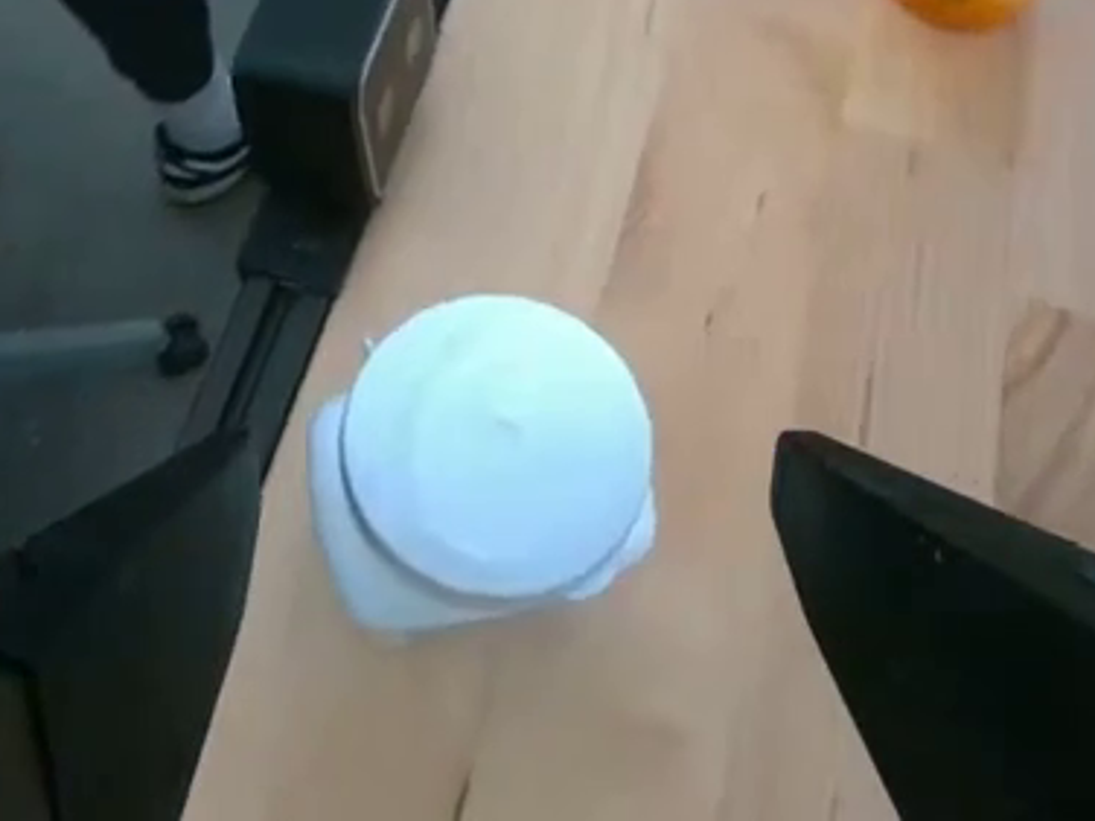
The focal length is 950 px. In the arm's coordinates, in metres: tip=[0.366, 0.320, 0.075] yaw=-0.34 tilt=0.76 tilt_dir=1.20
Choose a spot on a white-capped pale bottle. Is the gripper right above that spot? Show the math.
White-capped pale bottle: pixel (490, 458)
Where the gripper would land: (528, 463)
Offset right in the picture ≈ -0.004 m
Offset up in the picture ≈ 0.001 m
Picture right, in the arm's axes = (cos(yaw), sin(yaw)) = (cos(-0.34), sin(-0.34)) = (0.943, -0.333)
Picture up, in the arm's axes = (-sin(yaw), cos(yaw)) = (0.333, 0.943)
Move = offset right · picture right + offset up · picture up = -0.004 · (0.943, -0.333) + 0.001 · (0.333, 0.943) = (-0.003, 0.002) m
New position = tip + move = (0.366, 0.320) + (-0.003, 0.002) = (0.363, 0.322) m
Distance to move = √((-0.003)² + 0.002²) = 0.004 m
Lined up (within 0.02 m)? 0.004 < 0.02, so yes
